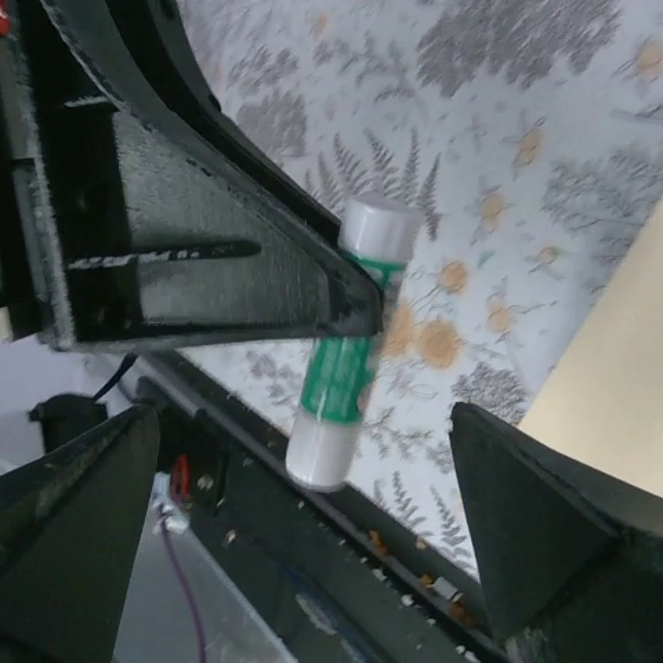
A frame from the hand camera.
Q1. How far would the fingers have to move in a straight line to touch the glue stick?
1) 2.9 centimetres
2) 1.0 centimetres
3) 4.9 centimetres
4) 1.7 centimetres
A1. 3

